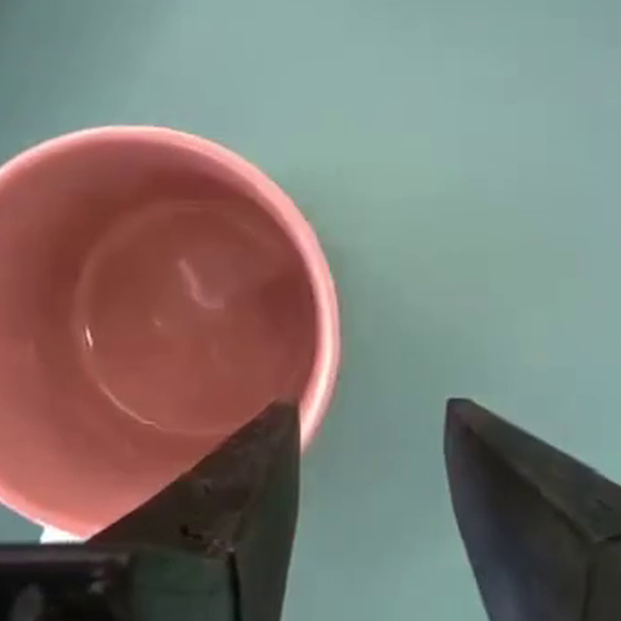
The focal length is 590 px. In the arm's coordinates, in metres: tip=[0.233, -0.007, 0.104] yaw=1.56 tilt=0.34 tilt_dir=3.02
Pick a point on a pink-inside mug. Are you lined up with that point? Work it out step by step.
Pink-inside mug: pixel (127, 315)
Spot straight below the gripper: (336, 368)
Offset right in the image ≈ -0.066 m
Offset up in the image ≈ 0.020 m
Image right, in the arm's axes = (cos(yaw), sin(yaw)) = (cos(1.56), sin(1.56)) = (0.011, 1.000)
Image up, in the arm's axes = (-sin(yaw), cos(yaw)) = (-1.000, 0.011)
Move = offset right × image right + offset up × image up = -0.066 × (0.011, 1.000) + 0.020 × (-1.000, 0.011) = (-0.021, -0.066) m
New position = tip + move = (0.233, -0.007) + (-0.021, -0.066) = (0.212, -0.073) m
Length of the move = √((-0.021)² + (-0.066)²) = 0.069 m
Lined up (within 0.02 m)? 0.069 ≥ 0.02, so no
